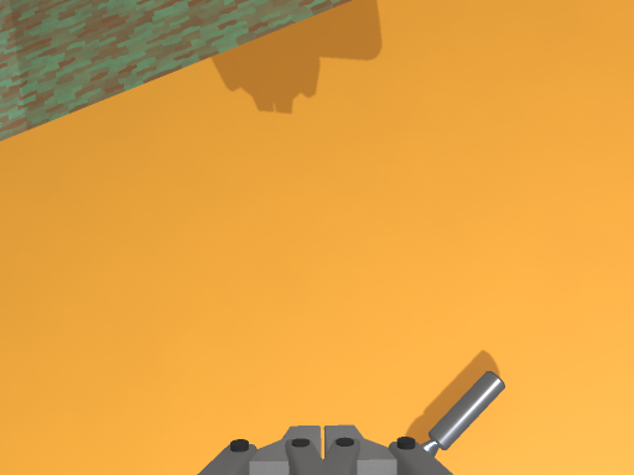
The drill bit near [463, 412] lies ahead of the gripper tips, along the gripper axis, by 140 mm.
The point at [21, 401] lies ahead of the gripper tips, along the gripper axis, by 199 mm.
The point at [263, 223] lies ahead of the gripper tips, along the gripper axis, by 224 mm.
The point at [249, 226] lies ahead of the gripper tips, along the gripper axis, by 224 mm.
The horizontal offset in the image from the tool tip to the drill bit near [463, 412] is 75 mm to the right.
The alignment correction needed for the point at [249, 226] in the gripper frame is 48 mm to the left and 63 mm up.
Lining the jaws up with the point at [263, 223] requires a translation of 39 mm to the left and 65 mm up.
To line the gripper up with the point at [21, 401], it needs to move 189 mm to the left.
